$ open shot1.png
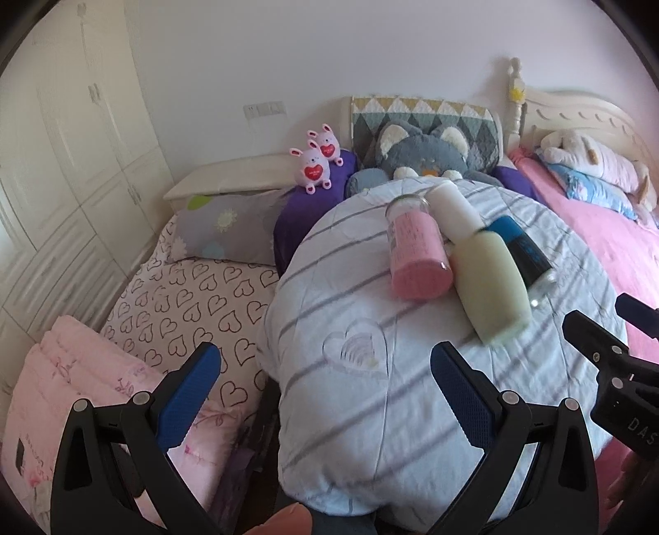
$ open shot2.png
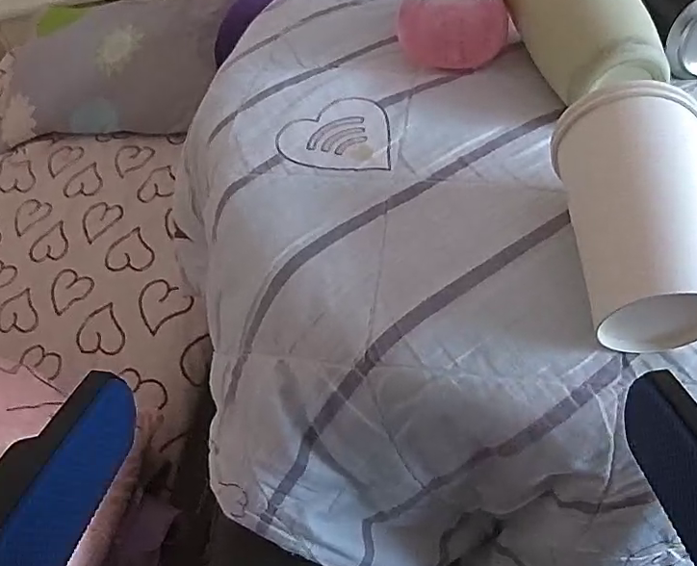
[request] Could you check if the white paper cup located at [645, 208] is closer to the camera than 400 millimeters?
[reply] yep
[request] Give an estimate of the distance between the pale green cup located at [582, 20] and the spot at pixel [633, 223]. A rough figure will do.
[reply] 136 millimeters
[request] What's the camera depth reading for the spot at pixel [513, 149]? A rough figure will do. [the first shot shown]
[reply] 890 millimeters
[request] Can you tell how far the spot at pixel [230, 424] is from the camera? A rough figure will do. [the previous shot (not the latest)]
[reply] 486 millimeters
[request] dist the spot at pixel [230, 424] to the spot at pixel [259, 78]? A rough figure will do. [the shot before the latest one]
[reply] 1503 millimeters
